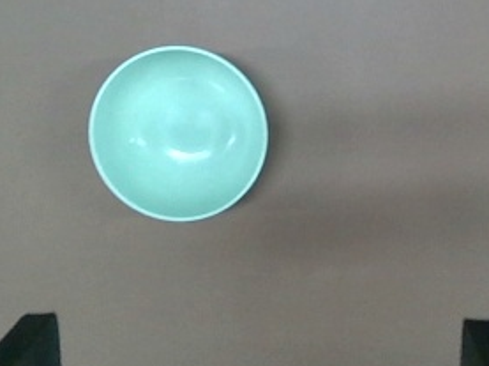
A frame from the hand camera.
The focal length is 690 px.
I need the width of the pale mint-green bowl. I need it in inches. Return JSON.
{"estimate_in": 5.4}

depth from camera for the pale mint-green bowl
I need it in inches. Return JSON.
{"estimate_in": 22.2}

